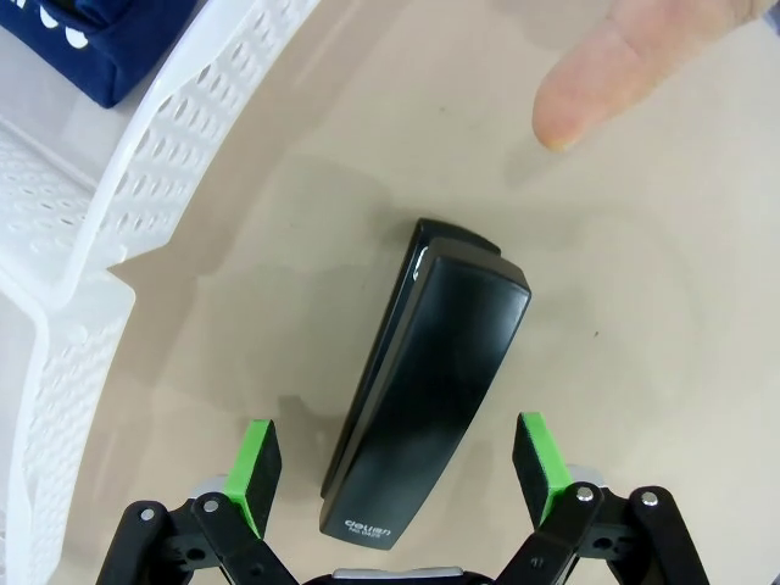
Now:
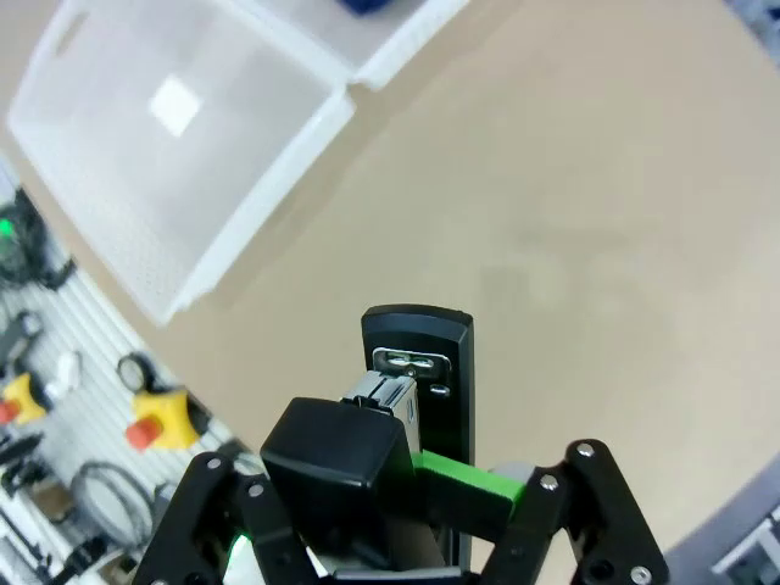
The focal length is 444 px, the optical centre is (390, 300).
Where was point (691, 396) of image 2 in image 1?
[726, 535]
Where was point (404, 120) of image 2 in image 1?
[218, 300]
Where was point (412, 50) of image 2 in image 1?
[196, 165]
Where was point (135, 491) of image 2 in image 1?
out of view
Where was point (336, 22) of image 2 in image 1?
[78, 136]
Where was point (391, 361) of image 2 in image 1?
moved
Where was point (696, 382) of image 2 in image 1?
[732, 519]
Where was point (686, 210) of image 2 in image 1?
[720, 322]
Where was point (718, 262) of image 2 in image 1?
[759, 375]
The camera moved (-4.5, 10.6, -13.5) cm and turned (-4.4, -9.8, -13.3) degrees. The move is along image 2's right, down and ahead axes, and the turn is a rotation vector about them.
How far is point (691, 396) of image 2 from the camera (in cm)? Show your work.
Same point in image 1: (726, 535)
Lens distortion: too large to triangulate
Estimated depth ~ 30.7 cm
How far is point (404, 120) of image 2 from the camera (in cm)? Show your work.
Same point in image 1: (218, 300)
Lens distortion: too large to triangulate
Estimated depth ~ 30.4 cm
